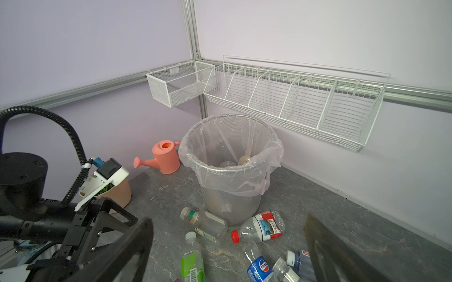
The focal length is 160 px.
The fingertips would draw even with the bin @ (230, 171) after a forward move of nine inches.
